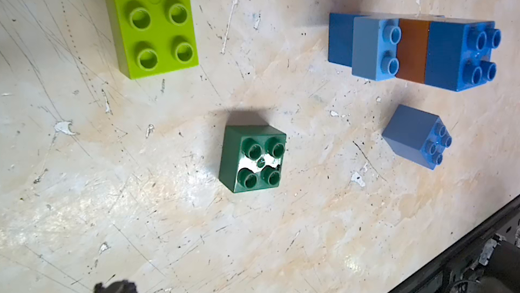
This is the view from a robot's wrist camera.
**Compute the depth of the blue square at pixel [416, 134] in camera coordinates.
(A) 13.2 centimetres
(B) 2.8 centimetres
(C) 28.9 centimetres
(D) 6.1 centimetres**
(C)

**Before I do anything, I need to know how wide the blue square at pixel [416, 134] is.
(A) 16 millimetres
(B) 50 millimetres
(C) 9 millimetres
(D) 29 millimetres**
(B)

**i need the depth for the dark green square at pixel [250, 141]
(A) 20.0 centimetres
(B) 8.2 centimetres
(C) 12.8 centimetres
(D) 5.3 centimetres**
(A)

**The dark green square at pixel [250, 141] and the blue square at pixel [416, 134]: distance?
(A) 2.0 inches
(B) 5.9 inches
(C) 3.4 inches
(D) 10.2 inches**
(B)

